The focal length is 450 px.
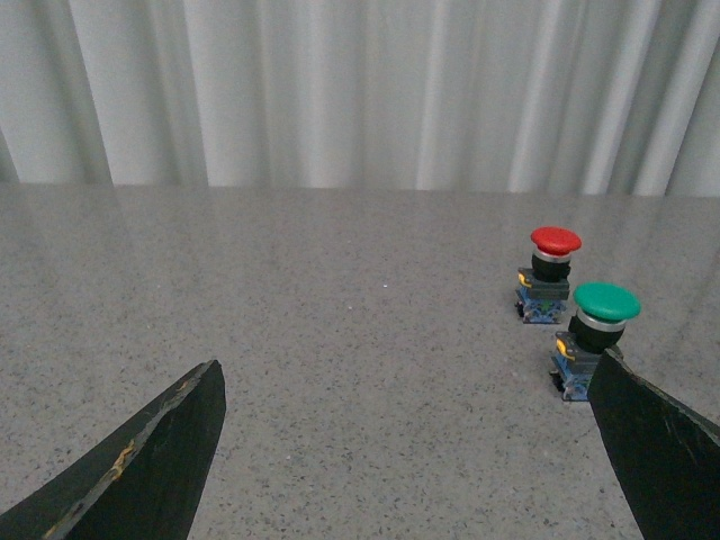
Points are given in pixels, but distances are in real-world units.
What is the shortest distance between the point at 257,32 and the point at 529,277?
48.5 cm

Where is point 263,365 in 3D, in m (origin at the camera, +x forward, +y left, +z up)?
(0.327, 0.070, -0.064)

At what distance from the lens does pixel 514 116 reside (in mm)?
631

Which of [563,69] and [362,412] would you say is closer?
[362,412]

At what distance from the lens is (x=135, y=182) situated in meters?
0.68

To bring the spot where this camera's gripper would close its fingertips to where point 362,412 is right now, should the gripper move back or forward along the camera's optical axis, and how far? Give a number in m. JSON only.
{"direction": "forward", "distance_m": 0.187}

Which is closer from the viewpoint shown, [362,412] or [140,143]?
[362,412]

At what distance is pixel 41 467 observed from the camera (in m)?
0.25

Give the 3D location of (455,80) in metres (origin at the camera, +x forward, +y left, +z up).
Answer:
(0.606, -0.129, 0.266)

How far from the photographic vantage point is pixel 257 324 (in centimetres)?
36.9

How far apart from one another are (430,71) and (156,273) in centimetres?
42.8

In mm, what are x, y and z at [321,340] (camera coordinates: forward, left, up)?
(353, 30, -50)

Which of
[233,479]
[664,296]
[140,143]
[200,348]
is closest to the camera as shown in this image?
[233,479]

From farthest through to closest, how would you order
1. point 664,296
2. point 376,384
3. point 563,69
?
1. point 563,69
2. point 664,296
3. point 376,384

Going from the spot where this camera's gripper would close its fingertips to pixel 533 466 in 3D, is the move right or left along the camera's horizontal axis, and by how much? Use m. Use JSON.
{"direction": "right", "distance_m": 0.091}

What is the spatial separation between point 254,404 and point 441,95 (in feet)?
1.61

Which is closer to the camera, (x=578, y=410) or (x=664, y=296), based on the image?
(x=578, y=410)

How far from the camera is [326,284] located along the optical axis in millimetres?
427

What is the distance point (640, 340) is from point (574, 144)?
1.304ft

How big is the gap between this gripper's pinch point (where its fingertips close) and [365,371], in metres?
0.22

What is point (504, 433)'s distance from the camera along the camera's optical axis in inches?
10.83

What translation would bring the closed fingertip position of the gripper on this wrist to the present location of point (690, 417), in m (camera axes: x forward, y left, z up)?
(-0.024, -0.049, -0.003)

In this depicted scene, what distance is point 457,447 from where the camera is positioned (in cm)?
26.6

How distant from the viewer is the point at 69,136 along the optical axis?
26.32 inches

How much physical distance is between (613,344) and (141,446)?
283 millimetres

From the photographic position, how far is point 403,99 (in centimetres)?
62.3

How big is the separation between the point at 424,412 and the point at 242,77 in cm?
52.8
